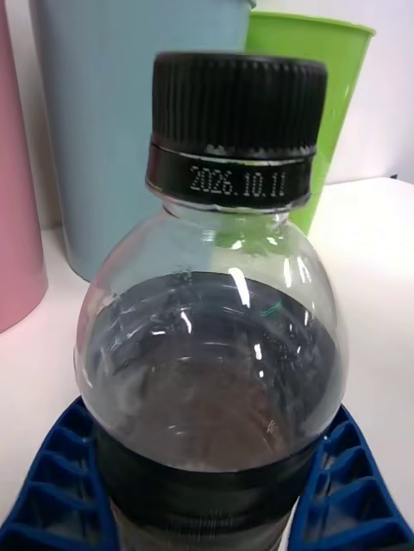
Distance, the light blue bin @ <128, 113> to the spot at <347, 195>, in cm?
Estimated: 48.7 cm.
Say which is nearer to the lens: the spot at <328, 58> or the light blue bin @ <128, 113>.
That's the light blue bin @ <128, 113>.
In this picture, how far from the camera is the pink bin @ <15, 172>, in cm?
It's about 22.1 cm away.
Between the pink bin @ <15, 172> and the spot at <329, 213>, how far is it, in cm?
roughly 43.8 cm
